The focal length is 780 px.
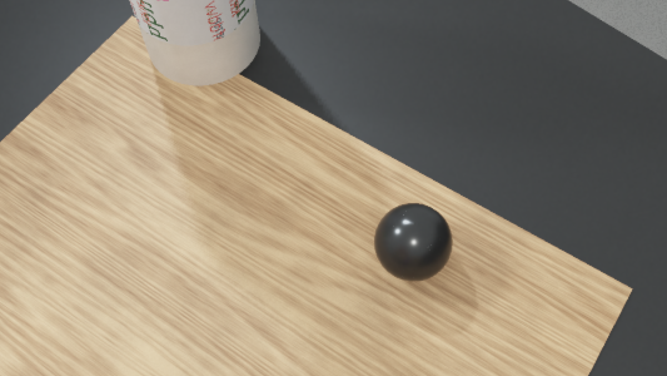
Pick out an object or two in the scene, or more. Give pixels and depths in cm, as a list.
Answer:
- ball (413, 242): 40.3 cm

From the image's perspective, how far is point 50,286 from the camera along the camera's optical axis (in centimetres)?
44.0

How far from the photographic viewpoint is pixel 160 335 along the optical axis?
0.424 metres

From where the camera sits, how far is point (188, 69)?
0.493 m

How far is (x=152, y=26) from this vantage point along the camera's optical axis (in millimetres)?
467

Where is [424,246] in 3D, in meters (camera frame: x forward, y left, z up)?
(0.404, -0.047, -0.030)

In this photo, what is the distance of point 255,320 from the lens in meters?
0.427

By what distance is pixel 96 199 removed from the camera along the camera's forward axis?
0.467m

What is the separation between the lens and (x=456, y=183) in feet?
1.537

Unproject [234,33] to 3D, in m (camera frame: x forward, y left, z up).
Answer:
(0.481, 0.061, 0.096)

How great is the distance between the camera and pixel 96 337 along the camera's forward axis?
424 millimetres
